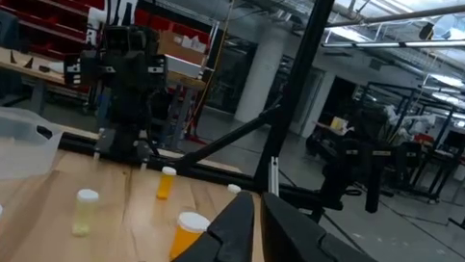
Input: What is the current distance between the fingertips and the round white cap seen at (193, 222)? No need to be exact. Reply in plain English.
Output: The straight-line distance between the gripper tips and the round white cap seen at (193, 222) is 0.33 meters.
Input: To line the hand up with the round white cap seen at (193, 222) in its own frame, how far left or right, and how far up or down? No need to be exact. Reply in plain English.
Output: To line the gripper up with the round white cap seen at (193, 222) in its own frame, it should move 0.06 meters left and 0.18 meters down.
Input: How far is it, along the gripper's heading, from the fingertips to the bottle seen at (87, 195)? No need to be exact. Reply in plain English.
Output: Measured along the approach axis, the fingertips are short of the bottle seen at (87, 195) by 0.28 meters.
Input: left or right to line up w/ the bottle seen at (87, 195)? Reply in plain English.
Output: To reach the bottle seen at (87, 195), the hand has to go left.
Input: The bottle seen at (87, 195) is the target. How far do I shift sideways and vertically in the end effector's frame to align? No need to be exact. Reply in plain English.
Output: In the gripper frame, pointing the fingers straight at the bottle seen at (87, 195) calls for a shift of 0.20 meters left and 0.14 meters down.
